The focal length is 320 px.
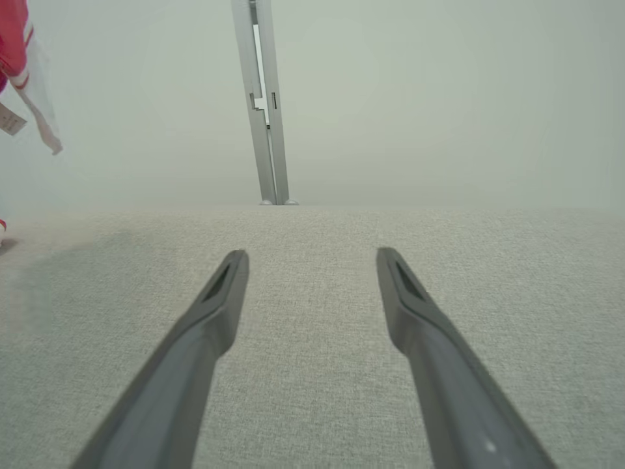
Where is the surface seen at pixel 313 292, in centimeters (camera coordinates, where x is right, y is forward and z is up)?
(0.1, 29.6, -5.4)

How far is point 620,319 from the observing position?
0.259 m

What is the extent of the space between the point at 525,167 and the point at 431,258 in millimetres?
577

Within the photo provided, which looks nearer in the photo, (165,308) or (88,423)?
(88,423)

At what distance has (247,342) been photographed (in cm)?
25.0

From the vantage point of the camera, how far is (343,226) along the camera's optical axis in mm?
409

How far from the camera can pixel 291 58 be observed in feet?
2.222

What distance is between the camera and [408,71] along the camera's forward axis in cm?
67.2

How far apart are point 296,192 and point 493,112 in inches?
18.76

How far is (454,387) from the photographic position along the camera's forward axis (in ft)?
0.212

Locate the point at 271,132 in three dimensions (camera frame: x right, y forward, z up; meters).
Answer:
(-0.097, 0.758, 0.242)

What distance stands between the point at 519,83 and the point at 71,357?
0.856 meters

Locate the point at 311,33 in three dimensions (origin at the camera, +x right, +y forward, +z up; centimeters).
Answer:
(-0.2, 65.2, 41.3)

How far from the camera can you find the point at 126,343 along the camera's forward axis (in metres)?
0.255

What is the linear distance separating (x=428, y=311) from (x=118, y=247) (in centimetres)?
41.1

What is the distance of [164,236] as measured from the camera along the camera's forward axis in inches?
16.11

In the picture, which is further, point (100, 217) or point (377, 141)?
point (377, 141)

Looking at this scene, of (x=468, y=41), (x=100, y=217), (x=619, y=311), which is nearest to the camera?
(x=619, y=311)

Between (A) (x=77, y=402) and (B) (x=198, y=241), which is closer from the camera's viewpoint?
(A) (x=77, y=402)

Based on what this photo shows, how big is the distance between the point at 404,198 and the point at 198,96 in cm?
55.0

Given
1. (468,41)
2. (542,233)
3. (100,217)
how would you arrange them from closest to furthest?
(542,233)
(100,217)
(468,41)

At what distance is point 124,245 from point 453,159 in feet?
2.272

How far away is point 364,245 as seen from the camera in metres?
0.363
